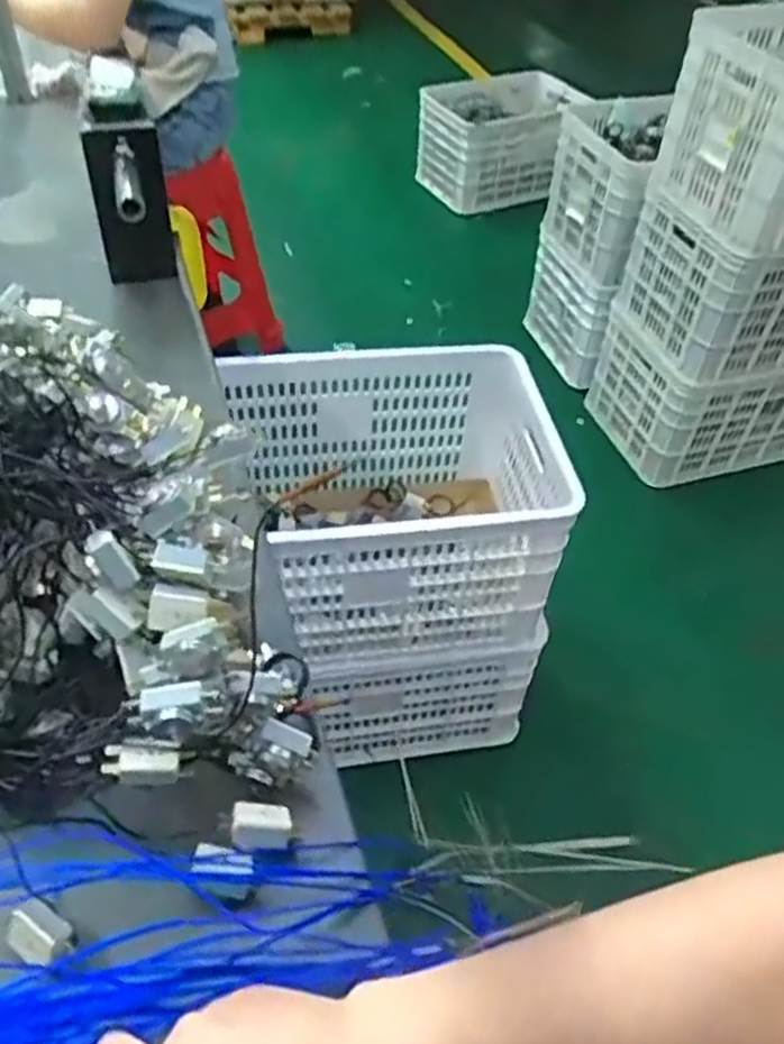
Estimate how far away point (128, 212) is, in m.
0.936
